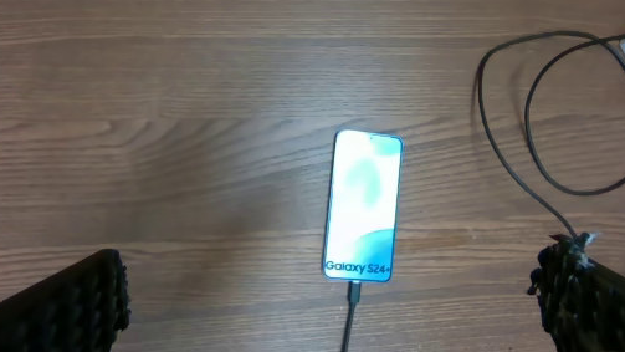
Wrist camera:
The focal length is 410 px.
need width of the phone
Tell me briefly.

That'd be about 7.4 cm.

Estimate the actual length of the phone. Tell me briefly.

close to 15.7 cm

Tell me how far into the scene the phone sits, measured from the camera. Tell me briefly.

Maybe 44.6 cm.

